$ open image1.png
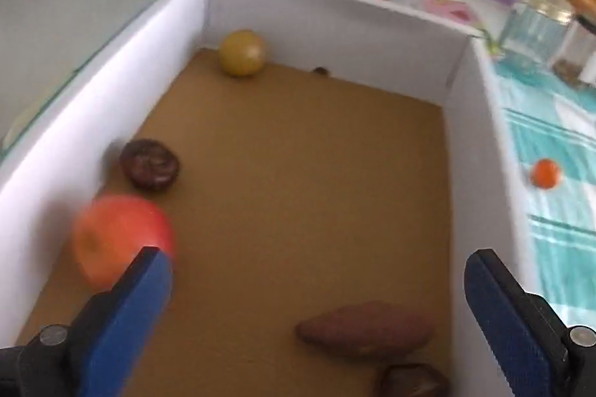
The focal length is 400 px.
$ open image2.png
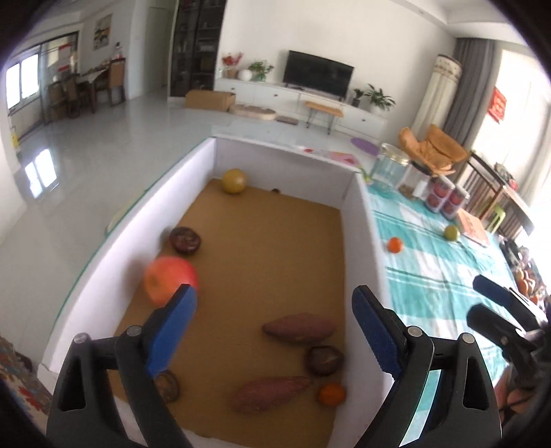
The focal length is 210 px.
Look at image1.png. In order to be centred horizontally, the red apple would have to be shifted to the right.
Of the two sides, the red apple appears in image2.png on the left.
